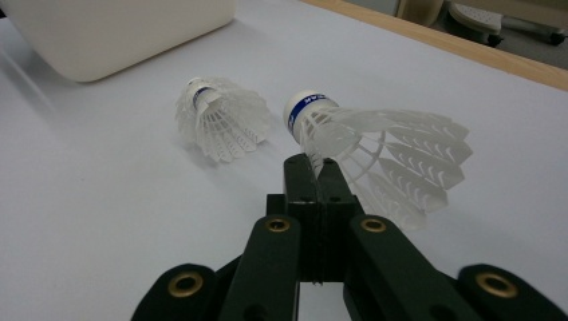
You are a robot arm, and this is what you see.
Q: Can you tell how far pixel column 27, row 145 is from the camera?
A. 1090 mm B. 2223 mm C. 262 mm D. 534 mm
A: C
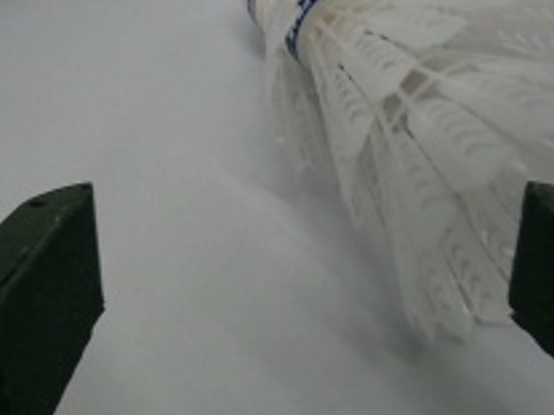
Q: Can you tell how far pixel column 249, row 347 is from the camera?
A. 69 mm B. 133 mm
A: B
